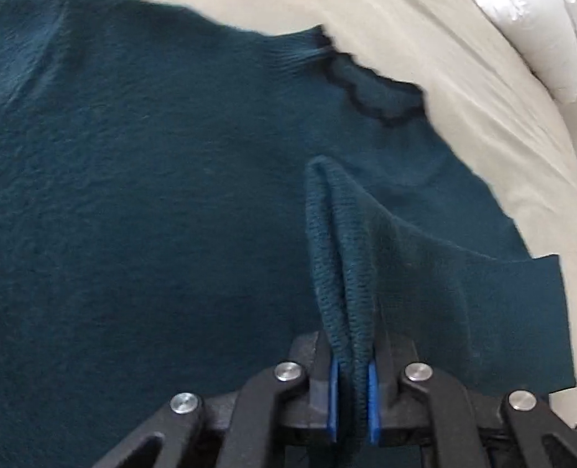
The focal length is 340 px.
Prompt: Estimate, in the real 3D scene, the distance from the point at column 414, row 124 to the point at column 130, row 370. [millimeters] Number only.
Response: 229

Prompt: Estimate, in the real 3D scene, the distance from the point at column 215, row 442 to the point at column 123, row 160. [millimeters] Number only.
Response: 96

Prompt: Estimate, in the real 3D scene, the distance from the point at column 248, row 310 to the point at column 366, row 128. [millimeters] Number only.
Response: 133

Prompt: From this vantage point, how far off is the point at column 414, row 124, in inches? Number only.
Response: 8.8

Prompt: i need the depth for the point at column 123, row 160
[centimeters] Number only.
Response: 11.2

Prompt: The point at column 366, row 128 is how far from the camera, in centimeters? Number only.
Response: 19.6

